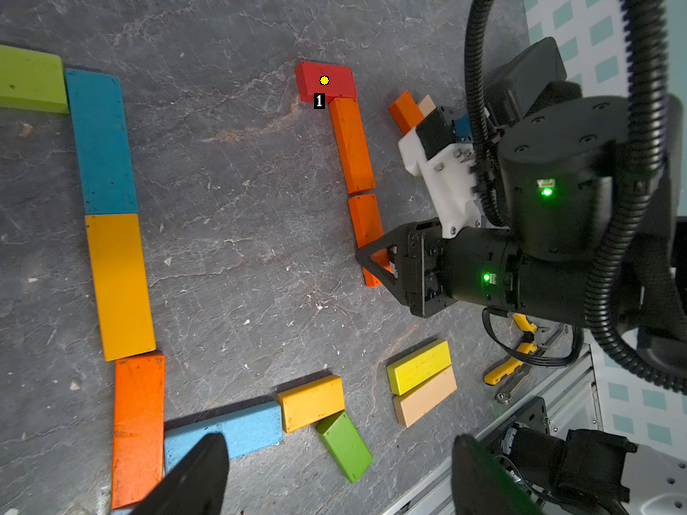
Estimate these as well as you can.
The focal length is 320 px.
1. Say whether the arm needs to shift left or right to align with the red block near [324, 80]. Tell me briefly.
The answer is left.
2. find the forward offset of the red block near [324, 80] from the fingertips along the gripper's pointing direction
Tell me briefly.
Around 294 millimetres to go.
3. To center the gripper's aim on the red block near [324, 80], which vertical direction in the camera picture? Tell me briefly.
Move the hand up.
